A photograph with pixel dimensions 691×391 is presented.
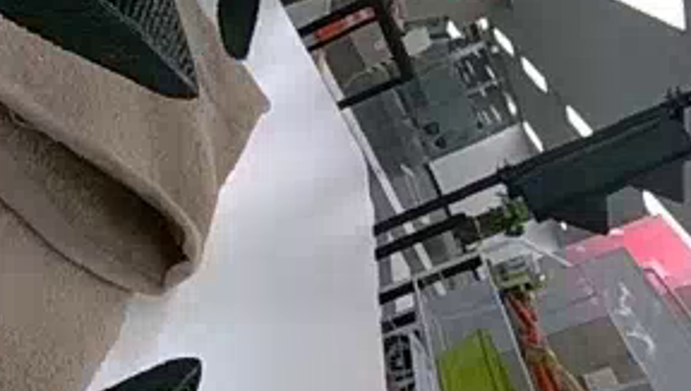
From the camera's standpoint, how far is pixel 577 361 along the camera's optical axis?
2.179 metres

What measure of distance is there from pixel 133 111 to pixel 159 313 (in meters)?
0.124

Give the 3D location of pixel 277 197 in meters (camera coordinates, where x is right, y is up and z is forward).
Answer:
(-0.066, -0.003, 0.527)

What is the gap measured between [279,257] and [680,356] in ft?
5.255

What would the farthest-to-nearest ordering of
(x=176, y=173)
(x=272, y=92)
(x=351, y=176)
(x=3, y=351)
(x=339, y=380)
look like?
(x=351, y=176) > (x=272, y=92) > (x=339, y=380) > (x=176, y=173) > (x=3, y=351)

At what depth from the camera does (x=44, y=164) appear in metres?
0.256

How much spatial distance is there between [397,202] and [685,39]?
3.575m

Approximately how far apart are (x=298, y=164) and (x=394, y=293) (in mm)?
1786

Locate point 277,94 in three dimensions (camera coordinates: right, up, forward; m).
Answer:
(-0.083, 0.125, 0.673)

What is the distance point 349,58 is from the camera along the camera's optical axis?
6627mm

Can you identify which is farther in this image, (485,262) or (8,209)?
(485,262)

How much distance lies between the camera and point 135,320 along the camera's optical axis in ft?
0.902

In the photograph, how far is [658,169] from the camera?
80.43 inches

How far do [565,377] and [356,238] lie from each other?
3.297ft

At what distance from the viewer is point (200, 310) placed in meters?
0.329

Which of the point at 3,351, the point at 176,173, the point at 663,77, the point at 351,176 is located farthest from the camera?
the point at 663,77

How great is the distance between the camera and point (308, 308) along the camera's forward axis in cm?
48.5

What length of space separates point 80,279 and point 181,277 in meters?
0.045

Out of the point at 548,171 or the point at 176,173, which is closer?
the point at 176,173

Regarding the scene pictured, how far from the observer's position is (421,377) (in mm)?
2173

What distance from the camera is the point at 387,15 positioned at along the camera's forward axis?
193.8 cm

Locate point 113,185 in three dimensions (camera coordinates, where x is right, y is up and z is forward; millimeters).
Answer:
(-122, 5, 294)

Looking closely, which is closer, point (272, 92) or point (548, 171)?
point (272, 92)
